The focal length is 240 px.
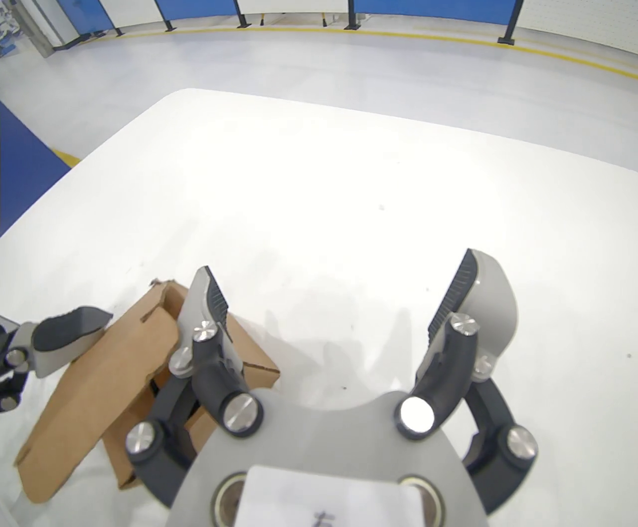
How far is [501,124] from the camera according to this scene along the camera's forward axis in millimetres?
1414

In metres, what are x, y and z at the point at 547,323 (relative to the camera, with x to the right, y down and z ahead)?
(0.187, 0.059, 0.200)

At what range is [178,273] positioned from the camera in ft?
0.84

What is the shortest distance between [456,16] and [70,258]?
10.936 ft

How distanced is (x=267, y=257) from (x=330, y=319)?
0.309 feet

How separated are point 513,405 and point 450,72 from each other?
235.4 cm

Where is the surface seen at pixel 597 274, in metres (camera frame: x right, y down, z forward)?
(0.257, 0.019, 0.218)

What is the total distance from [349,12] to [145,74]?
2.30 meters

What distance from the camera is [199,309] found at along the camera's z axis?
90 millimetres

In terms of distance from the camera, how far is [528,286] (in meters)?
0.22

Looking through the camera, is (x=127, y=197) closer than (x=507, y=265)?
No

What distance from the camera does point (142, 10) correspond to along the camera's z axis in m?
3.12

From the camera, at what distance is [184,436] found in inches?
2.87

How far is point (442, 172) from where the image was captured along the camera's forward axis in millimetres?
300

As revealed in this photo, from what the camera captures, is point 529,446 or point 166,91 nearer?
point 529,446

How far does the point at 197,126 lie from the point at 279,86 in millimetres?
1891

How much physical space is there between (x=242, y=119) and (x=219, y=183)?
158mm

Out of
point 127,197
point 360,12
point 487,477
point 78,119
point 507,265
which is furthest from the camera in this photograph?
point 360,12

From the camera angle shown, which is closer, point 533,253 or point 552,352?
point 552,352

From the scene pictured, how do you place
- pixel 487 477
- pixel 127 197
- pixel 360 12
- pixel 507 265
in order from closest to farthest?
1. pixel 487 477
2. pixel 507 265
3. pixel 127 197
4. pixel 360 12

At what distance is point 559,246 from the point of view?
0.775ft

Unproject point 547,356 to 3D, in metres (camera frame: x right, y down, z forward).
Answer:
(0.177, 0.082, 0.187)

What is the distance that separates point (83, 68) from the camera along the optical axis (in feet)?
9.38
